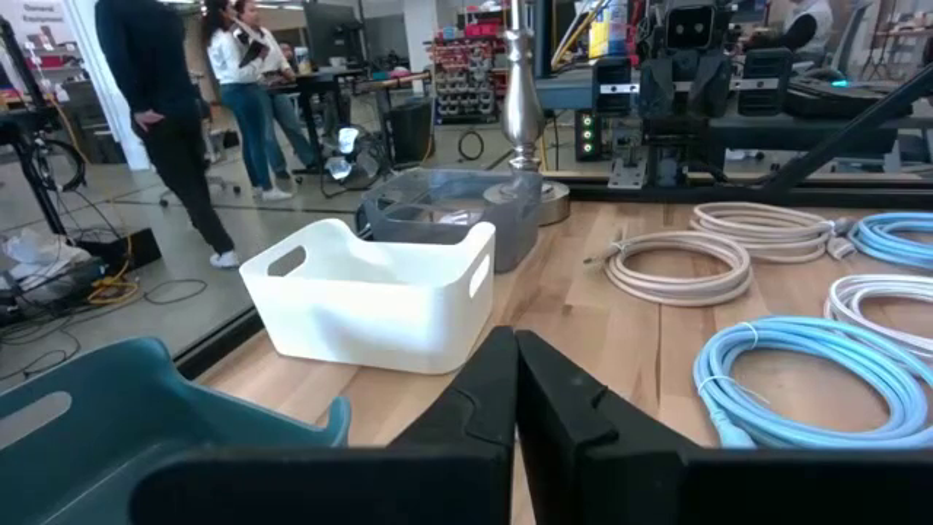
### The teal bin located at (108, 414): how far above or below the gripper axis, as the wrist camera sees it, in centimetres? Leave out the unit. Positive means down.
+12.8

### Is the white bin located at (381, 305) beyond where the jaws end up after a 9.4 cm advance along their pointing direction?
yes

### How far should the hand move laterally to line up with the teal bin located at (108, 414), in centimetres? Leave out the unit. Use signs: + is right.
-23.4

### Suppose you drive the end effector forward by 10 cm. Would you still come up short of the teal bin located at (108, 414)?
yes

